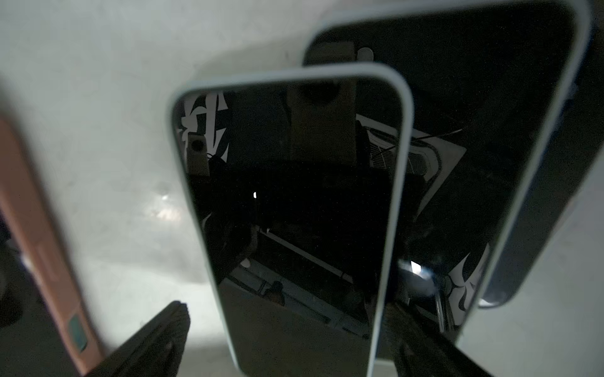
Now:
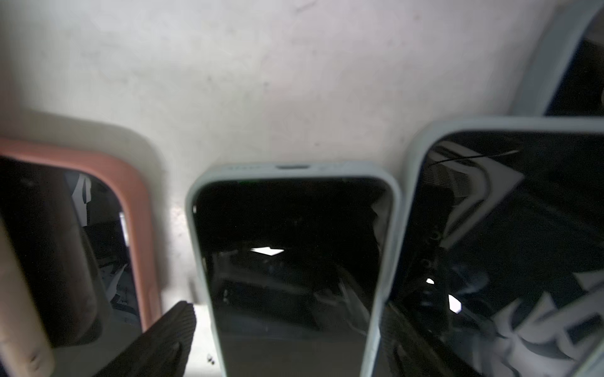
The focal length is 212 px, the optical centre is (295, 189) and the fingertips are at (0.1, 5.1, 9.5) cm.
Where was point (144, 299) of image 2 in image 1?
[38, 261]
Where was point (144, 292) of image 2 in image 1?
[36, 251]
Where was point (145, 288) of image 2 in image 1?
[34, 245]
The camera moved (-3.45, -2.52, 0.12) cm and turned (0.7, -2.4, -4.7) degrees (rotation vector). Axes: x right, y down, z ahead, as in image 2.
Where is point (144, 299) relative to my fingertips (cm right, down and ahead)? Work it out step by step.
Same point in image 1: (38, 261)
Lens distortion: small
Without the rotation = (38, 261) rotated by (-0.7, 2.4, 4.7) degrees = (53, 240)
Parallax in x = 53 - 144 = -91 px
Pixels from centre = 53 - 295 = -242 px
Depth = (focal length × move right - pixels from centre × move ahead) / parallax = (212 × (-3.45) - (-242) × 0.12) / (-91) = (-731.4 - (-29.04)) / (-91) = -702.36 / (-91) = 7.7 cm
Right of the camera ≈ -5.5 cm
Down from the camera ≈ 3.7 cm
From the fingertips = (right, down, depth) - fingertips = (-5.5, 3.7, 7.7) - (0.1, 5.1, 9.5) = (-5.6, -1.4, -1.8) cm
Would the fingertips close on that exact spot? no
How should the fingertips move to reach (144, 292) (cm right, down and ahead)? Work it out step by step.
Same point in image 1: (36, 251)
Lens distortion: small
Without the rotation = (36, 251) rotated by (-0.7, 2.4, 4.7) degrees = (52, 231)
Parallax in x = 52 - 144 = -92 px
Pixels from centre = 52 - 295 = -243 px
Depth = (focal length × move right - pixels from centre × move ahead) / parallax = (212 × (-3.45) - (-243) × 0.12) / (-92) = (-731.4 - (-29.16)) / (-92) = -702.24 / (-92) = 7.6 cm
Right of the camera ≈ -5.5 cm
Down from the camera ≈ 3.5 cm
From the fingertips = (right, down, depth) - fingertips = (-5.5, 3.5, 7.6) - (0.1, 5.1, 9.5) = (-5.6, -1.6, -1.9) cm
Would the fingertips close on that exact spot? no
